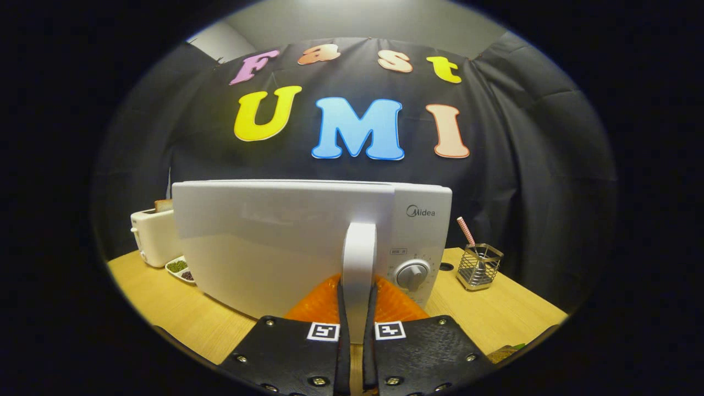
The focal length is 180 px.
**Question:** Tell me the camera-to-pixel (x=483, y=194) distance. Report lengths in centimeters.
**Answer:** 61.4

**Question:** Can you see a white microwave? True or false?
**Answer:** True

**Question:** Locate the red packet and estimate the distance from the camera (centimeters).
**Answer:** Not in frame

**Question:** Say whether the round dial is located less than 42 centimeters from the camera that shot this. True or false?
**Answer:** True

